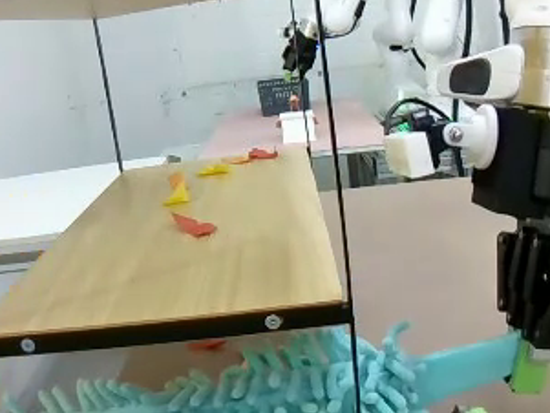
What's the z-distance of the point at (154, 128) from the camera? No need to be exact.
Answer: Around 358 cm.
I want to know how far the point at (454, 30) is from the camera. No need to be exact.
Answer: Around 191 cm.
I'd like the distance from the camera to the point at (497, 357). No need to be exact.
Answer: Around 39 cm.
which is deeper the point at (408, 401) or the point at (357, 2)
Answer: The point at (357, 2).
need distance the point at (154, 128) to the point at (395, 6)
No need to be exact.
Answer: Around 161 cm.
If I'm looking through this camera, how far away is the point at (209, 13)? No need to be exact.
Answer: Around 345 cm.
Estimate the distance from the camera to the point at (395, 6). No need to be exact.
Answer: Around 251 cm.
